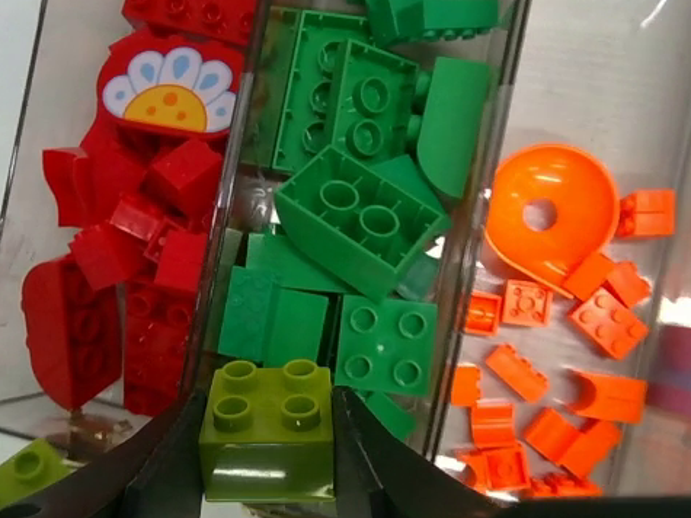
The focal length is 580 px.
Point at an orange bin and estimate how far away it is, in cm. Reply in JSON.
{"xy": [617, 89], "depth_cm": 22.1}
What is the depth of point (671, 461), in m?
0.18
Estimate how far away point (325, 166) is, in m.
0.20
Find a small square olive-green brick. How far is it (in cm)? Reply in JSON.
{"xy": [266, 402], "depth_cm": 14.3}
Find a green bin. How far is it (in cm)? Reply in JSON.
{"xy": [256, 207], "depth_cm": 21.5}
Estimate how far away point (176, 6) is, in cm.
22.9
